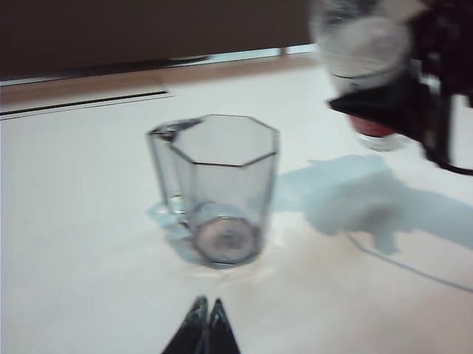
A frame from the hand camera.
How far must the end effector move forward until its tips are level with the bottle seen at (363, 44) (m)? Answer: 0.18
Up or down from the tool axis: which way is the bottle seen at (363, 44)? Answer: up
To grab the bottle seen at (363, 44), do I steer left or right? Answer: right
